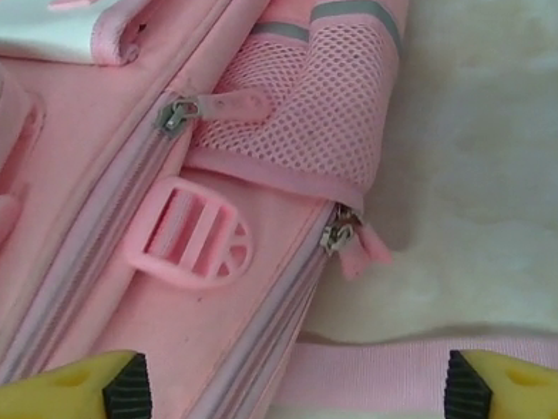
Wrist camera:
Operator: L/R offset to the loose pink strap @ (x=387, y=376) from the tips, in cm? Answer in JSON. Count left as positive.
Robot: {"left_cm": -3.8}
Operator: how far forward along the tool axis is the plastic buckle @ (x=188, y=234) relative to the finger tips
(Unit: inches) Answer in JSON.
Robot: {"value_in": 3.6}
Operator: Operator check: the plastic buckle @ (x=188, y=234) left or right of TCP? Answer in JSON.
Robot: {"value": "left"}
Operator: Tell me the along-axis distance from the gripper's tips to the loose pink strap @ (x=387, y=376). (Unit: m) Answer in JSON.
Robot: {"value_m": 0.101}
